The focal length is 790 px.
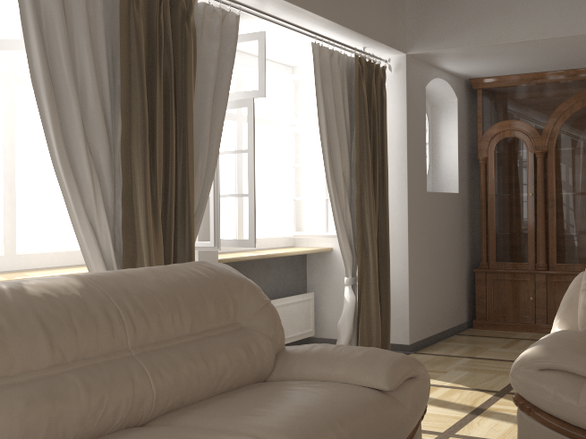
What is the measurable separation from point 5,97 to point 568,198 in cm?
479

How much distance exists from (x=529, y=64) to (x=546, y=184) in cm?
112

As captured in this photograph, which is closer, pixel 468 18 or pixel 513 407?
pixel 513 407

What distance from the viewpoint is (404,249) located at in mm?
6107

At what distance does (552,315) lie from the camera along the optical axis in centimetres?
691

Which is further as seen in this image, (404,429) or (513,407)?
(513,407)

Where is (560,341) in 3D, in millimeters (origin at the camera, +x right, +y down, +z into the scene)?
(1086, 494, 3207)

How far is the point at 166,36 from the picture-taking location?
12.4ft

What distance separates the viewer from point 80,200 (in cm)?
338

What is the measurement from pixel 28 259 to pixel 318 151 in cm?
288

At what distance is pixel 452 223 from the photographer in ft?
22.9

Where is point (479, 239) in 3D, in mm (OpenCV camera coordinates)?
(1817, 191, 7677)

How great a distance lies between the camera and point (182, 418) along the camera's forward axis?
2.47 m

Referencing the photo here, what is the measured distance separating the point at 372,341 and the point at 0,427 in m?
3.89

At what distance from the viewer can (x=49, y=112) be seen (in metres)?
3.23

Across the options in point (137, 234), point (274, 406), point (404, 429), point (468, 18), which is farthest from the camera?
point (468, 18)

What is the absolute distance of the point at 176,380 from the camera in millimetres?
2565

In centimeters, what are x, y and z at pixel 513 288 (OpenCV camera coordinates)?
(198, 62, 709)

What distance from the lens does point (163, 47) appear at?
377 centimetres

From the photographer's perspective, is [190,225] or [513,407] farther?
[513,407]

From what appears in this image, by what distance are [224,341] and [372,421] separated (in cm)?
61

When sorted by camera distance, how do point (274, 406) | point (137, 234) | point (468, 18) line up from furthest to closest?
1. point (468, 18)
2. point (137, 234)
3. point (274, 406)

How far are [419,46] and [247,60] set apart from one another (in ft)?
4.31
